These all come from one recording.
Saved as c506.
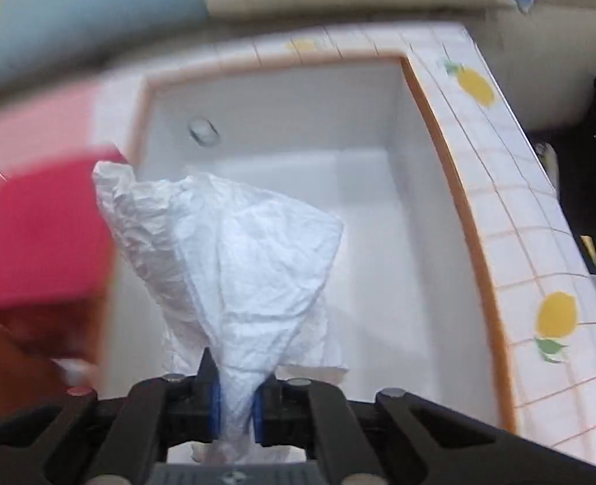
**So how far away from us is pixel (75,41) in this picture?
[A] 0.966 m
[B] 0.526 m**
[B]

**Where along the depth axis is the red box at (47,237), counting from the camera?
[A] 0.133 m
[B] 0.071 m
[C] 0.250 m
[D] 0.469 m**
[C]

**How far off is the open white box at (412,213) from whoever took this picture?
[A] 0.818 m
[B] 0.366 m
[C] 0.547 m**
[B]

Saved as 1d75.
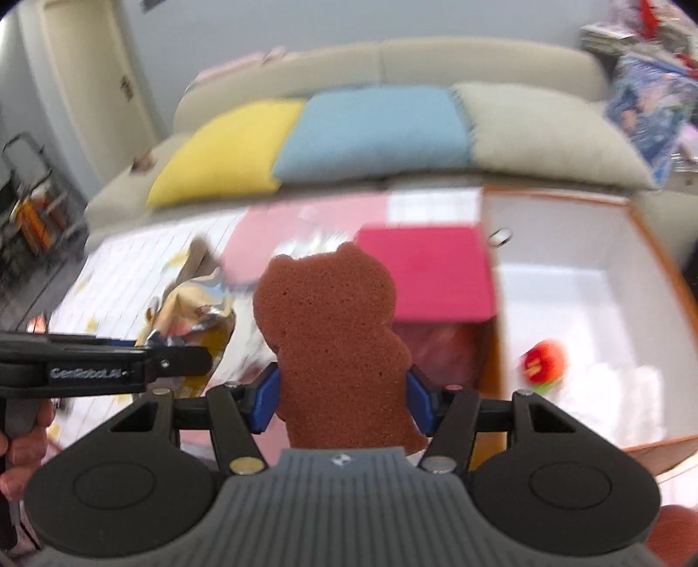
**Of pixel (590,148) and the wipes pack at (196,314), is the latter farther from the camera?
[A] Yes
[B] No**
[B]

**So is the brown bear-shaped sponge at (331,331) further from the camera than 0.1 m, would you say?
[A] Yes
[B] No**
[A]

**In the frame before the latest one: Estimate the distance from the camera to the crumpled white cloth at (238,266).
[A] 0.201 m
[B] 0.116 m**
[B]

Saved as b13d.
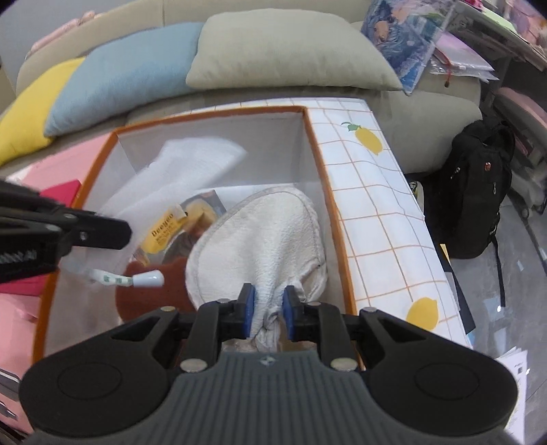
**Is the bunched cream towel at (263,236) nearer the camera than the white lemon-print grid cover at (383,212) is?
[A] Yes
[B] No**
[A]

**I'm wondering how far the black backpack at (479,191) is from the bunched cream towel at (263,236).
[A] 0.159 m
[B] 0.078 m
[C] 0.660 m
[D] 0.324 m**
[C]

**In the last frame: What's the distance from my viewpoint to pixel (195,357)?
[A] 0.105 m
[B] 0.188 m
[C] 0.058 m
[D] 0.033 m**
[C]

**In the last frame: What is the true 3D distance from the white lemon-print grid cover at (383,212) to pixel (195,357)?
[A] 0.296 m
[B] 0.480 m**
[A]

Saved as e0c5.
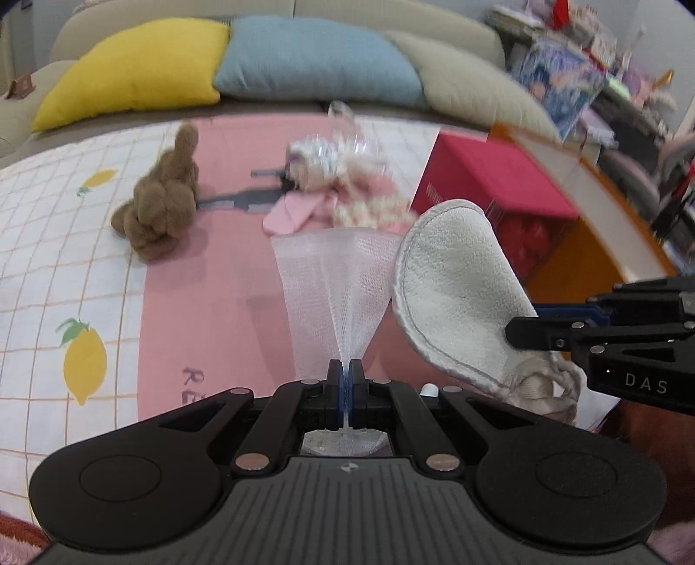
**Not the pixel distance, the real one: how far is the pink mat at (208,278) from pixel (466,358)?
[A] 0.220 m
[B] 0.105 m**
[A]

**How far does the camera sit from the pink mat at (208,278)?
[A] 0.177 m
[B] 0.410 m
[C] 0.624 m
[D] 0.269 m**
[D]

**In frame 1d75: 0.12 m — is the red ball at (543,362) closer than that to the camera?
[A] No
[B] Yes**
[A]

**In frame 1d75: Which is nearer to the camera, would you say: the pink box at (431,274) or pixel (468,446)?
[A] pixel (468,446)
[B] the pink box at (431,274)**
[A]

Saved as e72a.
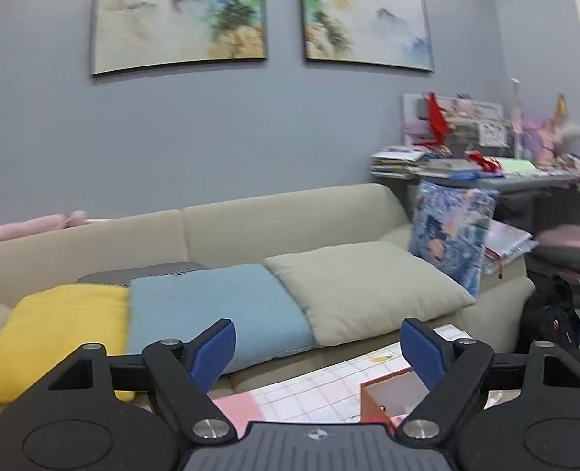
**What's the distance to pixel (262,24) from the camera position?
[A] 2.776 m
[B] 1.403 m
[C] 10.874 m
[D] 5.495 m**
[B]

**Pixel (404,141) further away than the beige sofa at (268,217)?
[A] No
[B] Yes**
[B]

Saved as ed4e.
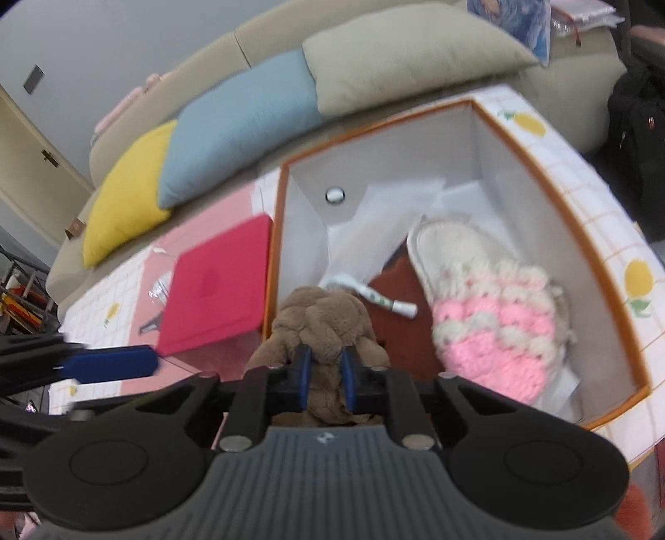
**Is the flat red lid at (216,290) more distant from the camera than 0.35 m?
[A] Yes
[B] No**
[B]

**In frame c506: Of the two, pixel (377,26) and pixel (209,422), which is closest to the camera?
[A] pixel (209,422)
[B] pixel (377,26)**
[A]

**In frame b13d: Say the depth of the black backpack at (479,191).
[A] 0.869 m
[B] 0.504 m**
[B]

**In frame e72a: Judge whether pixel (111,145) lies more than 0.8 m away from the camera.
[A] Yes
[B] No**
[A]

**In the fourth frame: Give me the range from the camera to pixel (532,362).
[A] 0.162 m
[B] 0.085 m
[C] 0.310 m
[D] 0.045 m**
[A]

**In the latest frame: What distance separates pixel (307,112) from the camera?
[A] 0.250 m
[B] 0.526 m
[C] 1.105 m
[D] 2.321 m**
[B]

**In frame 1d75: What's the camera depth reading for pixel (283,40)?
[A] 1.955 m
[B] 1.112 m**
[B]

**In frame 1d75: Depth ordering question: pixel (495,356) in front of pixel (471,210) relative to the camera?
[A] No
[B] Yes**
[B]

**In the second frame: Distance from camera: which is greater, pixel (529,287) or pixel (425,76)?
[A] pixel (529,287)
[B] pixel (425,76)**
[B]

